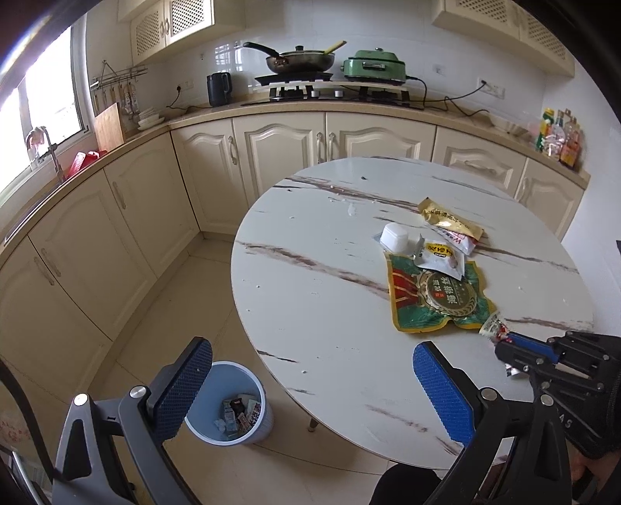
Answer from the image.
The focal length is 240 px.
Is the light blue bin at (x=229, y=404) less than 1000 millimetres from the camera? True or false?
true
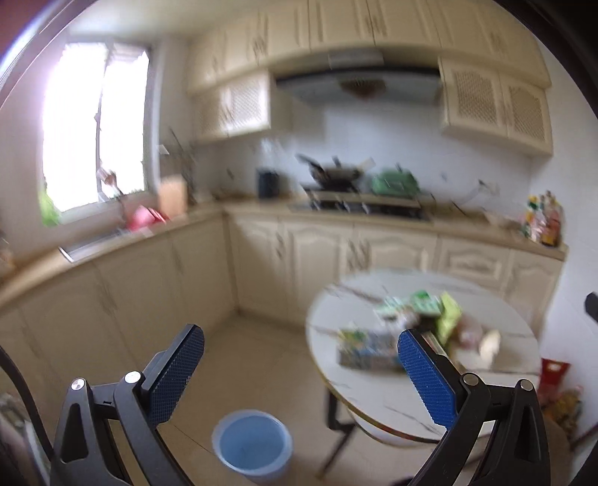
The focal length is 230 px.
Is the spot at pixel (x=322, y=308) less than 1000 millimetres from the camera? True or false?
true
